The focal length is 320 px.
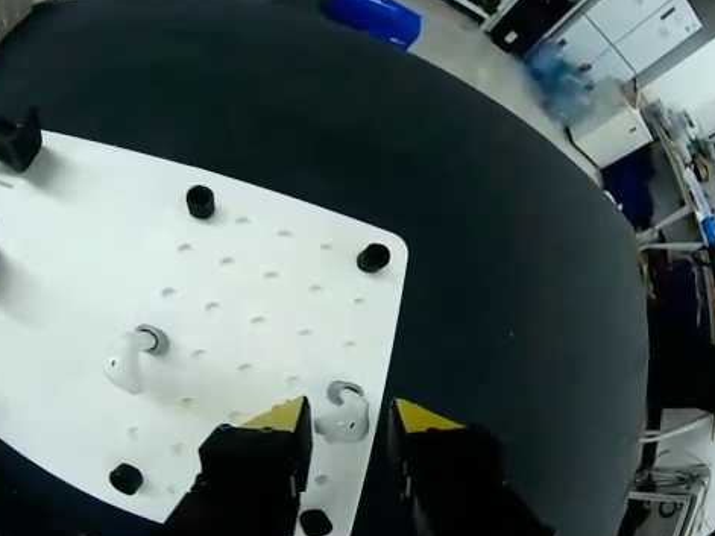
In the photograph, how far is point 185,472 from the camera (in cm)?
9.5

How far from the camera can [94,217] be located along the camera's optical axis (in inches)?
4.24

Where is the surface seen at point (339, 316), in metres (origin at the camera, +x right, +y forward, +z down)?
(-0.008, 0.137, 0.021)

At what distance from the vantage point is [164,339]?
0.107 metres

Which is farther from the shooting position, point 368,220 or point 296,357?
point 368,220

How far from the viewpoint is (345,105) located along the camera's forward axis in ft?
0.607

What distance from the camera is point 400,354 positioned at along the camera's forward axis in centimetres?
15.0

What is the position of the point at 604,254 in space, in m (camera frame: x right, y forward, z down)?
(0.260, 0.264, -0.017)

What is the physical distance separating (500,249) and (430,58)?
6.154ft

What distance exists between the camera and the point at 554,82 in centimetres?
186.8

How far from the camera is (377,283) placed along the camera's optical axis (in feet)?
0.486

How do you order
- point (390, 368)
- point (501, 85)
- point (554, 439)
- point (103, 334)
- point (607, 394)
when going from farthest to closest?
point (501, 85) > point (607, 394) > point (554, 439) > point (390, 368) > point (103, 334)

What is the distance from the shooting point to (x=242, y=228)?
0.132m

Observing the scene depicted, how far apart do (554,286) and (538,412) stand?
0.095m

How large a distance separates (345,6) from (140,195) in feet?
3.562

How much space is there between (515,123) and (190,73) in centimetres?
27.7

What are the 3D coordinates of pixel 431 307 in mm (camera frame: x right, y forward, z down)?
(39, 164, 21)

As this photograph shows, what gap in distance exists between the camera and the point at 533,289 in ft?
0.654

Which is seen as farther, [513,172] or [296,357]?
[513,172]

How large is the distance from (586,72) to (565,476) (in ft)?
9.554

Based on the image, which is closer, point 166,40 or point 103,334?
point 103,334

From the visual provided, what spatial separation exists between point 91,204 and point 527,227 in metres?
0.272

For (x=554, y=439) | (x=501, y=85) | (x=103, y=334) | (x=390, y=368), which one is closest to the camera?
(x=103, y=334)
